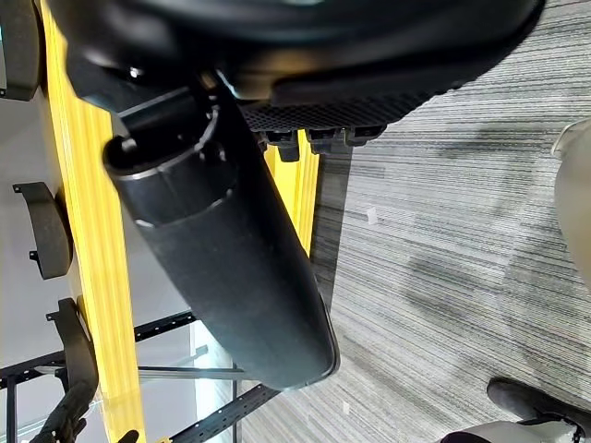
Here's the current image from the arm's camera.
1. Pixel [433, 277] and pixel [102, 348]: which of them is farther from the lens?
pixel [433, 277]
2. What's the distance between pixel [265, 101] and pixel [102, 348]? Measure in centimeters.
46.9
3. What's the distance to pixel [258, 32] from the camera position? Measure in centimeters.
4.5
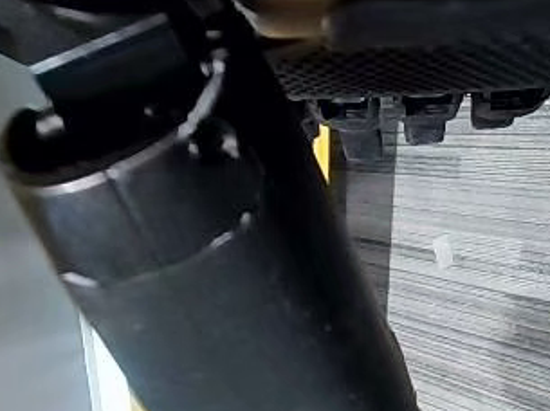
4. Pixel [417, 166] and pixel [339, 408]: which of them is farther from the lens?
pixel [417, 166]
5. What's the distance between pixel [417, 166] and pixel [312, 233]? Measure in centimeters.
72.8
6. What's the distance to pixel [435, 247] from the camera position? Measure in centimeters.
73.7
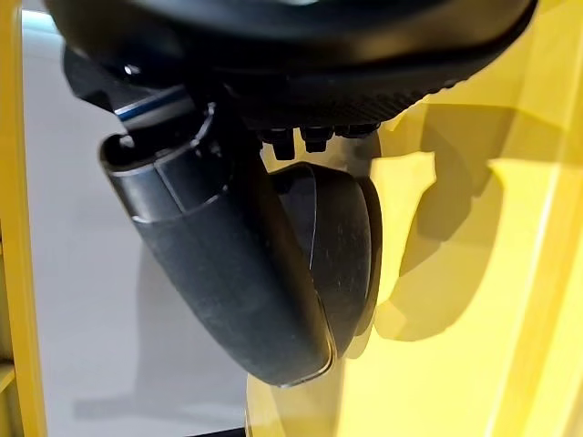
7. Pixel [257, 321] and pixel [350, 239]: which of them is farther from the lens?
pixel [350, 239]
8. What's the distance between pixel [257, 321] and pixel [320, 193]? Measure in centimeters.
8.3
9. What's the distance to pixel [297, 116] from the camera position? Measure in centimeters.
6.8
